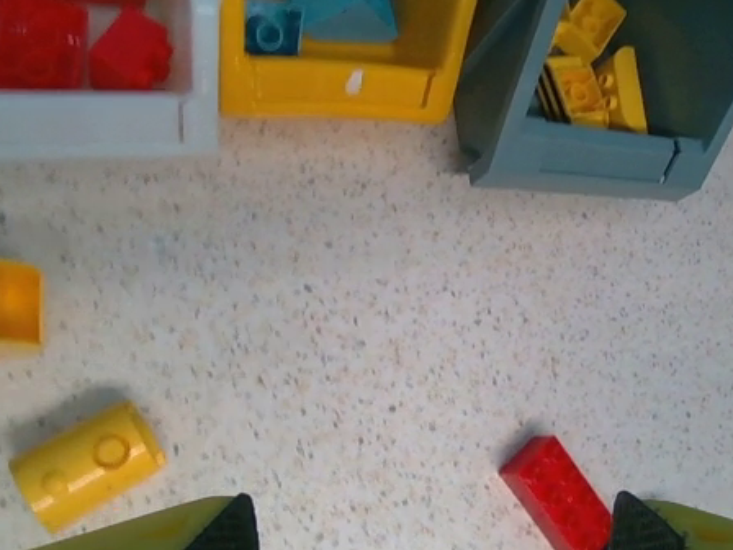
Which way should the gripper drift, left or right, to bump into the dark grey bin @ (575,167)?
right
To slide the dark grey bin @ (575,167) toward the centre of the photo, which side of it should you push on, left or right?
right
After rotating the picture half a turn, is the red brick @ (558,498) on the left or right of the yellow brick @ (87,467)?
left
